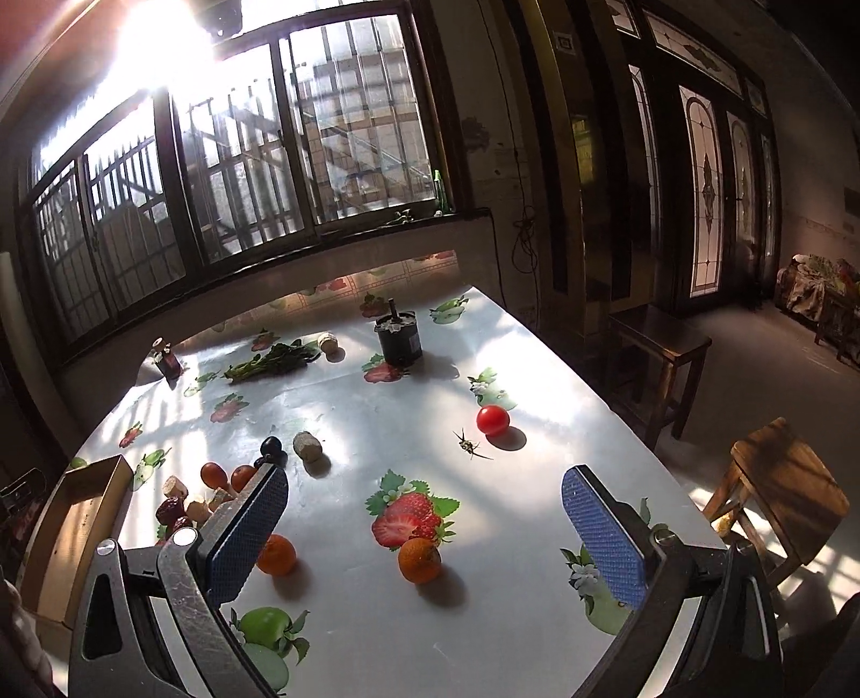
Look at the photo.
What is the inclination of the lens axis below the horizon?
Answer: 27 degrees
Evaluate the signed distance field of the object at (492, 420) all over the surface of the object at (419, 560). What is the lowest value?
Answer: 130 mm
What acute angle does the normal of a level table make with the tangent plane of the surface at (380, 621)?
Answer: 90 degrees
